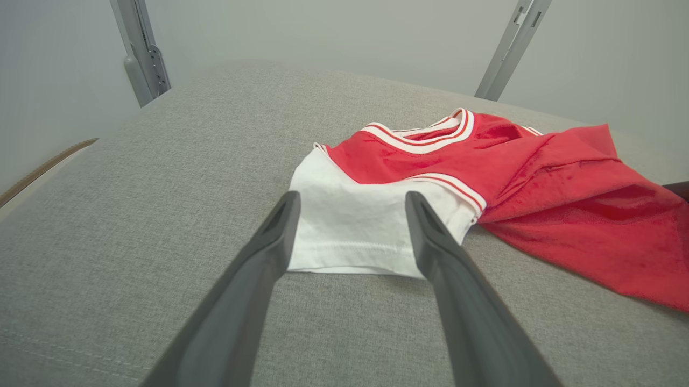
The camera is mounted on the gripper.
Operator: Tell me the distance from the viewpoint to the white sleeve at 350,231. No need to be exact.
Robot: 19 cm
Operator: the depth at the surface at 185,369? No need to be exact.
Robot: 5 cm
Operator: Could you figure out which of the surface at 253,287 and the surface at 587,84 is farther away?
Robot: The surface at 587,84
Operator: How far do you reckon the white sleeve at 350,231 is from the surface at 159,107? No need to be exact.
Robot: 30 cm
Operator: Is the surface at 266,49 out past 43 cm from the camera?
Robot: Yes
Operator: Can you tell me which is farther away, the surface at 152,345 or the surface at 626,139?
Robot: The surface at 626,139
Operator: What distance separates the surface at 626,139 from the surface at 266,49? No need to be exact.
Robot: 84 cm
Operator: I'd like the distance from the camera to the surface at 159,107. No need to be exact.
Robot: 32 cm
